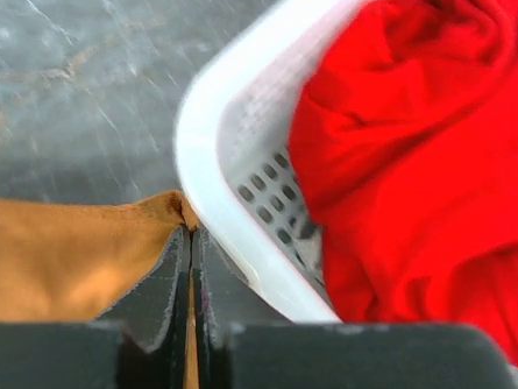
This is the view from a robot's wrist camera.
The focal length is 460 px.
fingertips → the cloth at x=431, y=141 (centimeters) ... 12.0
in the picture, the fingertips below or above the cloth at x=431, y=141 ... below
